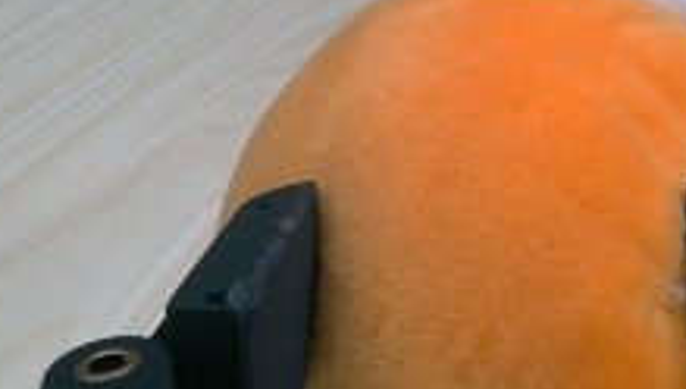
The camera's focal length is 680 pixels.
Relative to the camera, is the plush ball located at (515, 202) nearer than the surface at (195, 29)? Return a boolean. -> True
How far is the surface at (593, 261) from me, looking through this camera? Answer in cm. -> 8.3
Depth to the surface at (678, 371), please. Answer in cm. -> 7.9
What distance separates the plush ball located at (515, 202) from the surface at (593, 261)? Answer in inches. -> 0.5
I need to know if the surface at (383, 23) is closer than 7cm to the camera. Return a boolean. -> False
